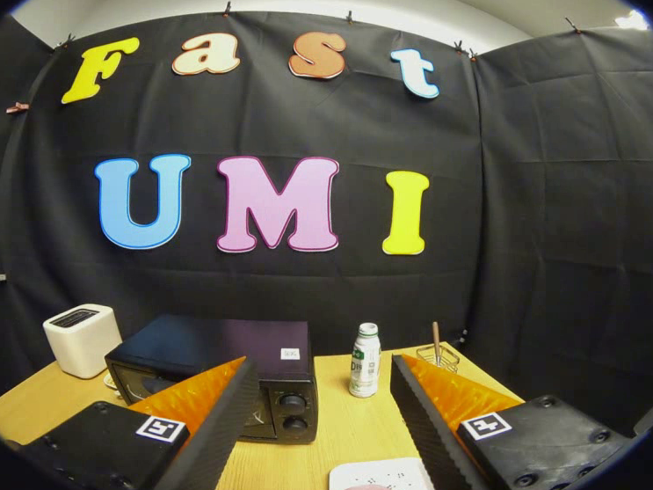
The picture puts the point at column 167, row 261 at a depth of 777 mm.
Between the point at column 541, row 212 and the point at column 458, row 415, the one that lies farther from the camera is the point at column 541, row 212.
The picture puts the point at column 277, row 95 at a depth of 814 mm.
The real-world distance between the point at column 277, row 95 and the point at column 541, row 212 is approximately 994 mm.
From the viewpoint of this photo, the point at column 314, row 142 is 853 mm away.
